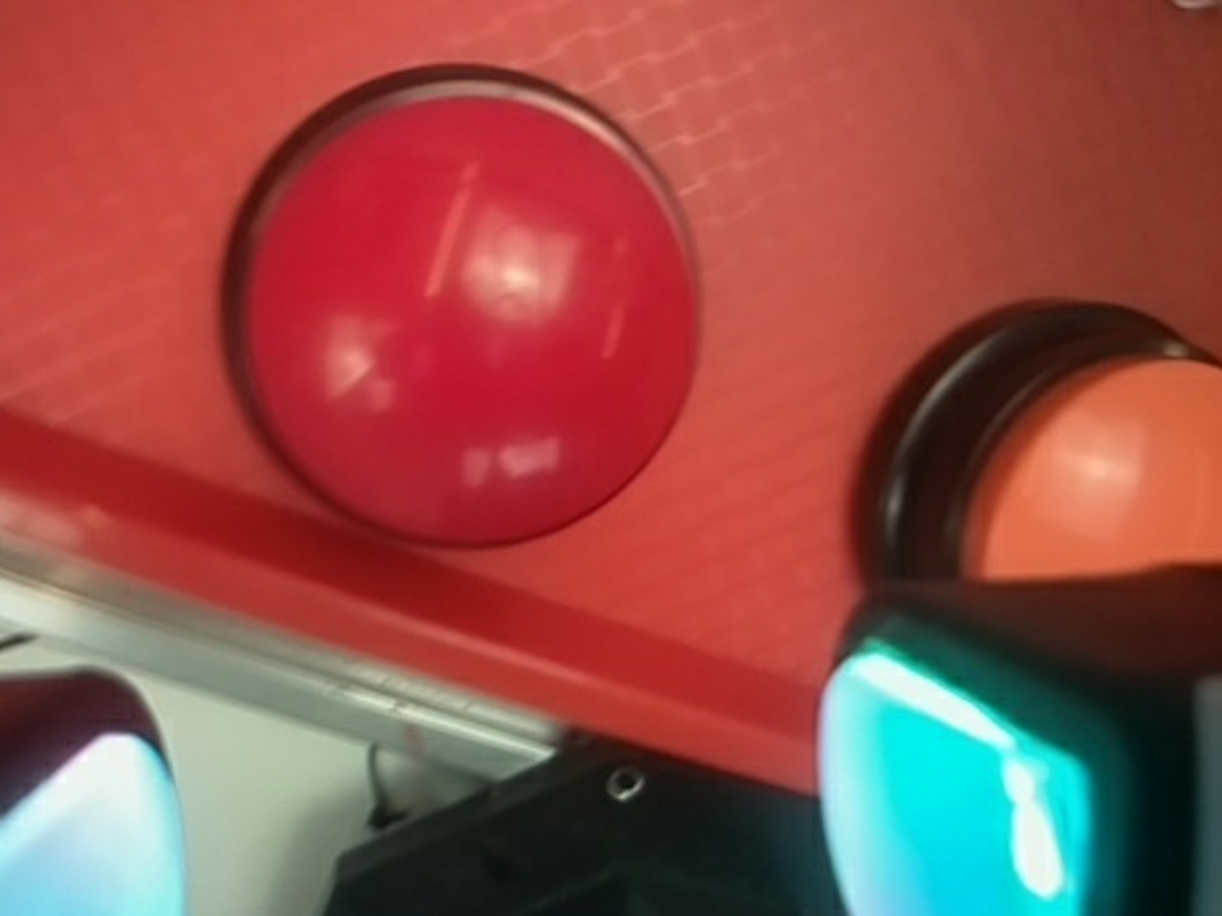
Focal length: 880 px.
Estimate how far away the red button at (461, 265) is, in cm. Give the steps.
Physical size ≈ 7.5 cm
Edge pixels: (461, 70), (461, 547)
Size in the image = 547 − 70 = 477 px
Depth = focal length × physical size ÷ size in the image = 880 × 7.5 ÷ 477 = 13.8 cm
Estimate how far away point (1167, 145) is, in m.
0.180
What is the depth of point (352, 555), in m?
0.167
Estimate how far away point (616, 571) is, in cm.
18.0
